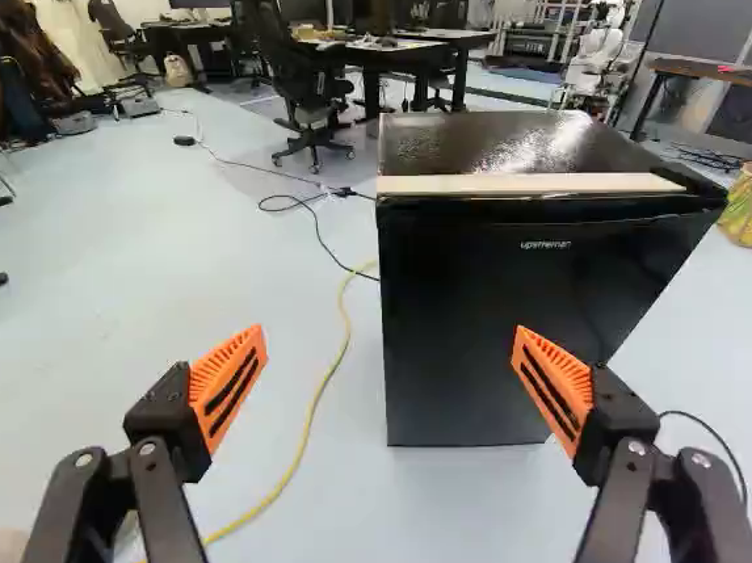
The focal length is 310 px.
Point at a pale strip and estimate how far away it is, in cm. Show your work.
Pixel: (534, 184)
Endpoints: (377, 185), (671, 182)
Size in pixels = sqrt((671 - 377)^2 + (185 - 182)^2) = 294 px
True size: about 41.6 cm
Distance = focal length * true size / size in pixels = 310 * 41.6 / 294 = 43.9 cm
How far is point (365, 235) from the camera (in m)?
1.714
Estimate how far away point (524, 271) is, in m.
0.469
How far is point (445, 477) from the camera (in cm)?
84.3
